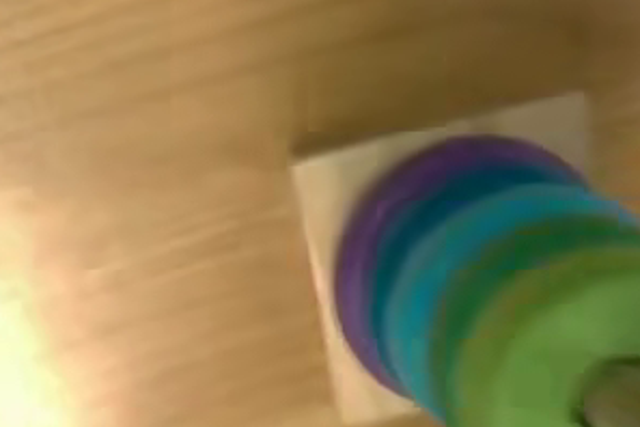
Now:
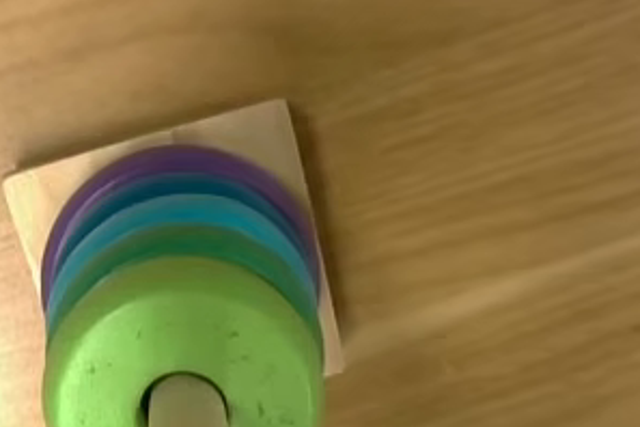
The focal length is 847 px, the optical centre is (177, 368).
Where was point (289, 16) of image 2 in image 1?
[583, 10]
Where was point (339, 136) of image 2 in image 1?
[616, 133]
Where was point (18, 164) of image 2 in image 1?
[293, 151]
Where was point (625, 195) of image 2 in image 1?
out of view
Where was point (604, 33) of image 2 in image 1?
out of view
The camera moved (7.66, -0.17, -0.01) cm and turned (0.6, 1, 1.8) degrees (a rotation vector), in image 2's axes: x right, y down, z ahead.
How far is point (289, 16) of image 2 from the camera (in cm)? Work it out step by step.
In image 1: (583, 10)
Lens distortion: small
Corrected for the turn = (583, 10) rotated by (-0.6, -1, -1.8) degrees = (552, 11)
Shift in x = 552 − 289 = 263 px
Pixels from centre = 552 − 177 = 375 px
Depth = (focal length × move right − pixels from centre × move ahead) / shift = (847 × 7.66 − 375 × (-0.01)) / 263 = (6488.02 − (-3.75)) / 263 = 6491.77 / 263 = 24.7 cm
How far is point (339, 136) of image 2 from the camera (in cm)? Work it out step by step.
In image 1: (616, 133)
Lens distortion: small
Corrected for the turn = (616, 133) rotated by (-0.6, -1, -1.8) degrees = (589, 131)
Shift in x = 589 − 339 = 250 px
Pixels from centre = 589 − 177 = 412 px
Depth = (focal length × move right − pixels from centre × move ahead) / shift = (847 × 7.66 − 412 × (-0.01)) / 250 = (6488.02 − (-4.12)) / 250 = 6492.14 / 250 = 26.0 cm
